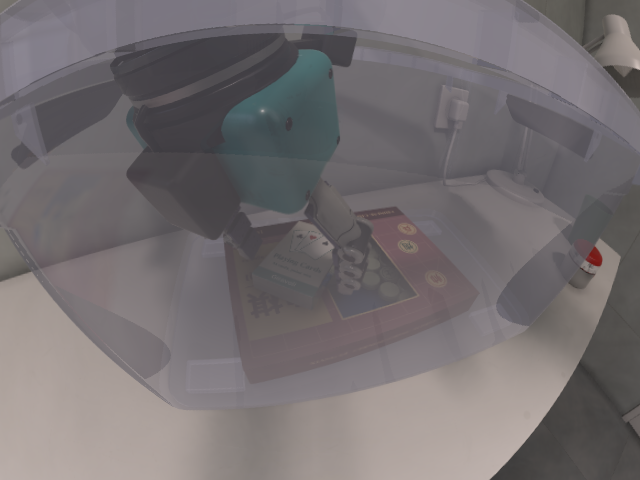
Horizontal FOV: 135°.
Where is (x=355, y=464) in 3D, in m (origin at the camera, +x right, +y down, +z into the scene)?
(0.025, 0.160, 0.146)

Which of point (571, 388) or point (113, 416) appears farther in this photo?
point (571, 388)

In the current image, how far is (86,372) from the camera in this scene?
0.169 m

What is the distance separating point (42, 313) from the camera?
203 mm

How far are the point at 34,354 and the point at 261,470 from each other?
0.280 meters

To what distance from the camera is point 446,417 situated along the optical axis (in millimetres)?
171

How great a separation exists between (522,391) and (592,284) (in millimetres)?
299

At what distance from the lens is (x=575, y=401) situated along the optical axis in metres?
0.630

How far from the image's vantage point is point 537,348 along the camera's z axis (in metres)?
0.214

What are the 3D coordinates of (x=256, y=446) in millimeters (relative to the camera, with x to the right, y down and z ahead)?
(-46, 150, 153)

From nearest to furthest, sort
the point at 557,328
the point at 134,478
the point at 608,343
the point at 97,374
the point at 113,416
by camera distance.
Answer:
the point at 134,478, the point at 113,416, the point at 97,374, the point at 557,328, the point at 608,343

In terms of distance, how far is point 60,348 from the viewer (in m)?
0.178

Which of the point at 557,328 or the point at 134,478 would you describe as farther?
the point at 557,328

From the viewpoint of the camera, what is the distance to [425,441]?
157 mm

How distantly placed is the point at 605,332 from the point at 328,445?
4.449 feet

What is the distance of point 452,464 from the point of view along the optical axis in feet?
0.453

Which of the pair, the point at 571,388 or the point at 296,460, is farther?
the point at 571,388

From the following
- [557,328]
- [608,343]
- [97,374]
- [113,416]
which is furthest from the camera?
[608,343]

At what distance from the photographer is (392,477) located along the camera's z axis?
0.136 m

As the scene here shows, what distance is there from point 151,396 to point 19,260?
13.70 inches

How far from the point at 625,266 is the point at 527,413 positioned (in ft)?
3.587

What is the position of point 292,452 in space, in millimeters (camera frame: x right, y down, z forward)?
(-20, 152, 152)

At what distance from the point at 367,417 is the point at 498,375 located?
0.443 ft
